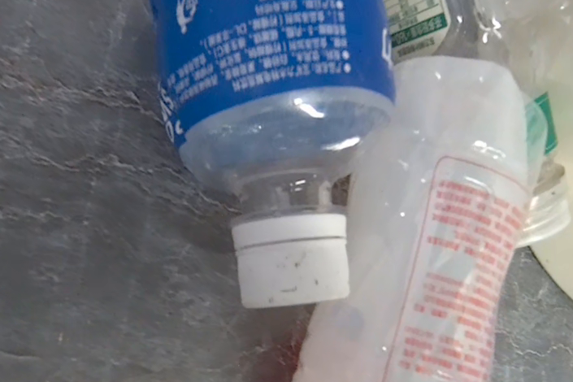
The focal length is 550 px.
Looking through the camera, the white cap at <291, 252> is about 0.14 m away.
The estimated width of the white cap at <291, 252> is 0.03 m.
